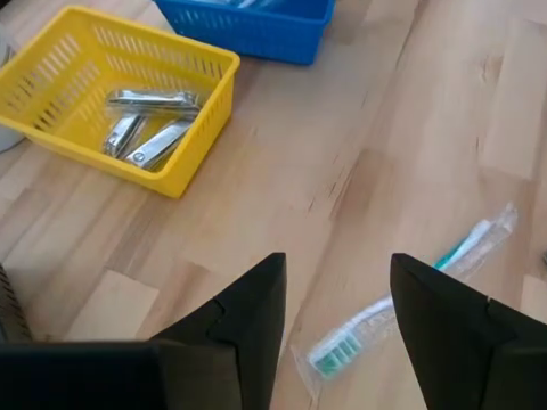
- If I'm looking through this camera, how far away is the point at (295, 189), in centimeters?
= 28.6
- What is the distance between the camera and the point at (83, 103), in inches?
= 13.0
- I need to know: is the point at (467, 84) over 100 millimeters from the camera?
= Yes.
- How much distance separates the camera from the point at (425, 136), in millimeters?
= 299
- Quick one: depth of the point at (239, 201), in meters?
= 0.285
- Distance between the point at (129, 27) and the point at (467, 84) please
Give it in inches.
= 11.3
